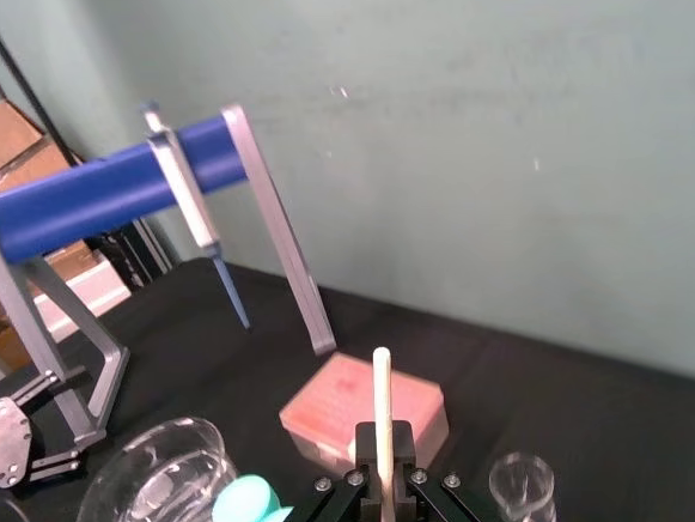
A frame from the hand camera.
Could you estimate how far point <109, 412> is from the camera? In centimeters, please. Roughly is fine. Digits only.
56

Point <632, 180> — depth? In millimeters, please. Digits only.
584

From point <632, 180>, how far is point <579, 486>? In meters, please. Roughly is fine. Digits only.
0.41

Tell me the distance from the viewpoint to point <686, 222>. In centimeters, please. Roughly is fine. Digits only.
57

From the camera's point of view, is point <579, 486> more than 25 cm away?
yes

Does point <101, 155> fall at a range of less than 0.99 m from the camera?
no

